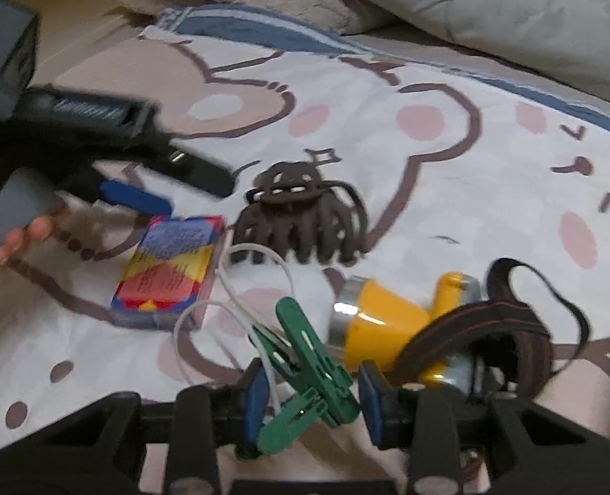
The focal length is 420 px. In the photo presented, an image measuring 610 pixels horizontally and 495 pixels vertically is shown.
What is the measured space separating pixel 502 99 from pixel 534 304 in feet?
0.682

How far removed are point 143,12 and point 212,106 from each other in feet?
1.306

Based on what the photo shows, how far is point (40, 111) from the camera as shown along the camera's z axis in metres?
0.143

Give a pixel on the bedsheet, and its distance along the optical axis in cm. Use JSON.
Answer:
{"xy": [505, 191], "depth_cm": 28.3}

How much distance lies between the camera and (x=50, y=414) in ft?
0.644

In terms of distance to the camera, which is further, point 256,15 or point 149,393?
point 256,15

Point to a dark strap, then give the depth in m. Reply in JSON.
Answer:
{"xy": [505, 331], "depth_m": 0.149}

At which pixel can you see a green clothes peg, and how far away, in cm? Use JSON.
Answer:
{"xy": [309, 370], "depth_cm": 13.0}

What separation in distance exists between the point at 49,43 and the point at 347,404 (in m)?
0.902

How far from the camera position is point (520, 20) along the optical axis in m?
0.420

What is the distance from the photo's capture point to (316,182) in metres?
0.258

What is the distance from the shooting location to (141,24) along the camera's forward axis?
65.6 cm

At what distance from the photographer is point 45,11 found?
69.9 cm

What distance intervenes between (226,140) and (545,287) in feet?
0.967

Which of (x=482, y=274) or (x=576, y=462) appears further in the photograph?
(x=482, y=274)

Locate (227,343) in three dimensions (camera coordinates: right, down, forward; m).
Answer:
(-0.044, 0.053, 0.227)

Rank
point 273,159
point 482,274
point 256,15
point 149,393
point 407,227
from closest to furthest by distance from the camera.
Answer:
1. point 149,393
2. point 482,274
3. point 407,227
4. point 273,159
5. point 256,15

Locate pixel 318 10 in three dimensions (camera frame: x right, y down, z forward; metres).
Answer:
(0.016, -0.333, 0.519)

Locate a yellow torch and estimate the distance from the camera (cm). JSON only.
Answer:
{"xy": [398, 320], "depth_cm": 18.3}

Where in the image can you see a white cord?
(241, 320)

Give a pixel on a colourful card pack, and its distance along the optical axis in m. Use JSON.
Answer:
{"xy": [169, 270], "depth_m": 0.253}

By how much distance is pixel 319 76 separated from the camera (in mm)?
415

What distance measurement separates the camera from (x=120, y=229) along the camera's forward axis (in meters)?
0.308
